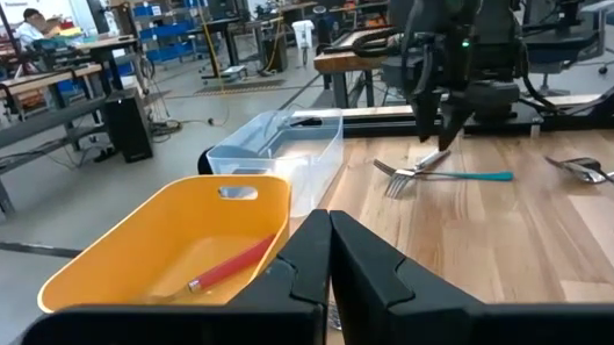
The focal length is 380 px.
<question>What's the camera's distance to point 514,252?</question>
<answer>0.35 m.</answer>
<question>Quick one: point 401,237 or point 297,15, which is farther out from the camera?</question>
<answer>Point 297,15.</answer>
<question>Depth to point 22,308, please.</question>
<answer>1.73 m.</answer>
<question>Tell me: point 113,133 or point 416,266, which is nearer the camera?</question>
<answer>Point 416,266.</answer>
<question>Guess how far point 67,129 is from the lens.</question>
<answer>3.59 m.</answer>
